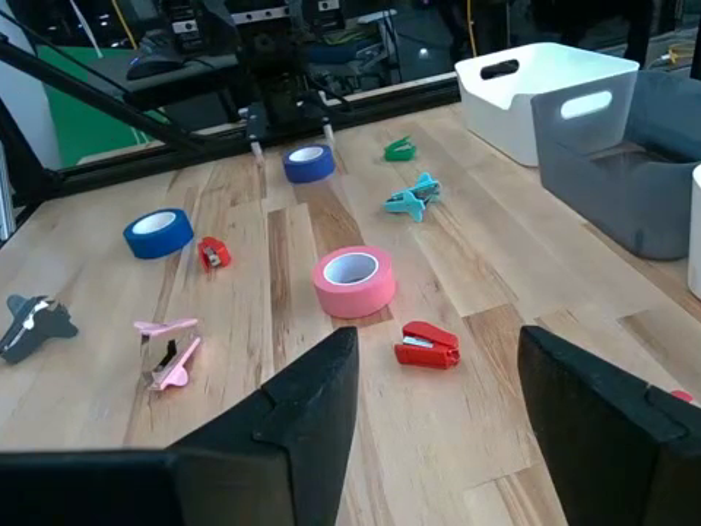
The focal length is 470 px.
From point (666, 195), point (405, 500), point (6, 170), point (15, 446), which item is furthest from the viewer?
point (6, 170)

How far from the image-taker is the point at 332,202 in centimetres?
51.9

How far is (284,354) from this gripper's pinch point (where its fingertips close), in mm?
240

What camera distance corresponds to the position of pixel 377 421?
0.882 ft

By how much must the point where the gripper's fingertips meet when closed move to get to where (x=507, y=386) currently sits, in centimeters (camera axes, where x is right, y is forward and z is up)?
(7.0, 15.9, -5.4)

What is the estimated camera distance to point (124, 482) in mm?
37

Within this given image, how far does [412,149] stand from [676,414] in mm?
535

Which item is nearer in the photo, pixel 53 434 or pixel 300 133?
pixel 53 434

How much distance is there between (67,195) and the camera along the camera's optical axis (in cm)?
71.9

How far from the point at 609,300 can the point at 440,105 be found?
0.509m

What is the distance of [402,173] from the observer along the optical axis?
54.7cm

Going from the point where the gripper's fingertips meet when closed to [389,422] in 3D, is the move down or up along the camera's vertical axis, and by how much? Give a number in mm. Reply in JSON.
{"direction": "down", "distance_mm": 72}

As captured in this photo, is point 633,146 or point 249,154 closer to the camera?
point 633,146

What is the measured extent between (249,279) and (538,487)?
0.953ft

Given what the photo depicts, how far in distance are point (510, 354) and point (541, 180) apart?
0.241 m

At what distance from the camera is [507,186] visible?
0.467 m

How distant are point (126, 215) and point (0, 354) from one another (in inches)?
9.97

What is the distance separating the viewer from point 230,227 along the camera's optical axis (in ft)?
1.705

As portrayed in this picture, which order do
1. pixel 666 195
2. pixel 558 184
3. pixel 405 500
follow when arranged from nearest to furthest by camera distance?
pixel 405 500
pixel 666 195
pixel 558 184

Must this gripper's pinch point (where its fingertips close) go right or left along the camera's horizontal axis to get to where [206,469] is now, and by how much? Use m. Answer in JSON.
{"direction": "left", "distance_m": 0.034}

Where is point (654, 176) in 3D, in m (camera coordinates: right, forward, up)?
(0.200, 0.289, 0.057)

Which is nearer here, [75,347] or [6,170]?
[75,347]

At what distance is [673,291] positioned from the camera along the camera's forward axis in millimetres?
296

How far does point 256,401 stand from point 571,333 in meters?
0.268

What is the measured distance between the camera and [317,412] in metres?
0.071

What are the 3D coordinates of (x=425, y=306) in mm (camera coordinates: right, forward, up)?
(56, 342, -32)

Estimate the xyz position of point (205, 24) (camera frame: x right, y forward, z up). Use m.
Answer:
(-0.143, 0.482, 0.238)
